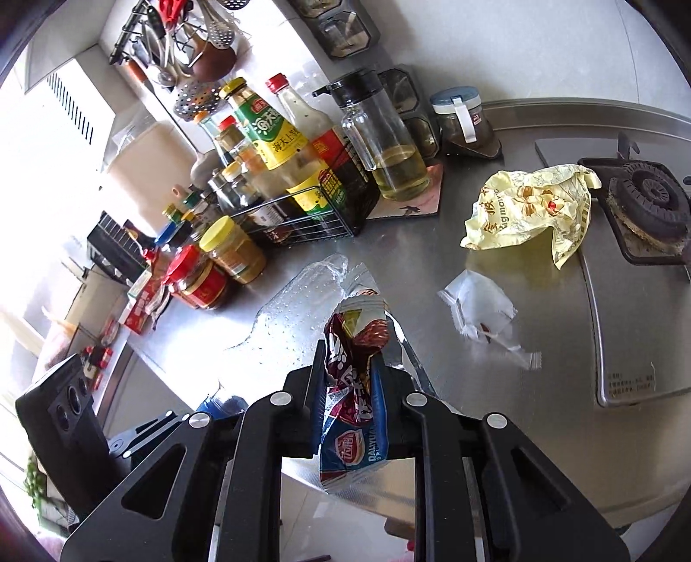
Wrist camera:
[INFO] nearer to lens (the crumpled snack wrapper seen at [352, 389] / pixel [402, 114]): The crumpled snack wrapper seen at [352, 389]
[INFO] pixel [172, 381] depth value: 38.7 centimeters
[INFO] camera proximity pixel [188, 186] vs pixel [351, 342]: Pixel [351, 342]
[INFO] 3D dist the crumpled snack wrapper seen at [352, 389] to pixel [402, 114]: 42.2 centimeters
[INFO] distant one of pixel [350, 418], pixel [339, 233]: Pixel [339, 233]
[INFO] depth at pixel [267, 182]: 36.3 centimeters
